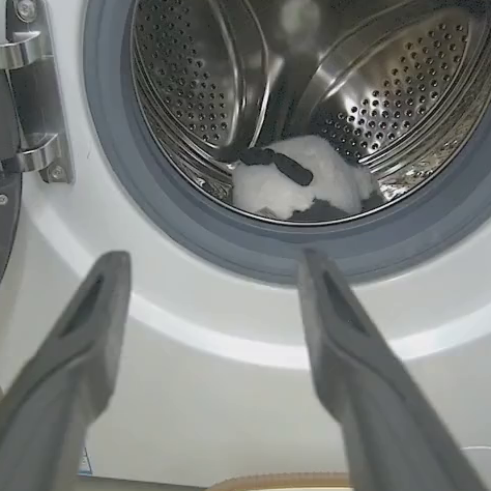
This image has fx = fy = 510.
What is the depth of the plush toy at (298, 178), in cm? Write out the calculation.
Real size ≈ 15.2 cm
Edge pixels: (232, 178), (374, 178)
Size in pixels = 374 - 232 = 142 px
Depth = focal length * real size / size in pixels = 510 * 15.2 / 142 = 54.6 cm
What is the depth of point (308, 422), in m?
0.499
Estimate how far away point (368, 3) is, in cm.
51.8
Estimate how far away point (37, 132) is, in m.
0.393
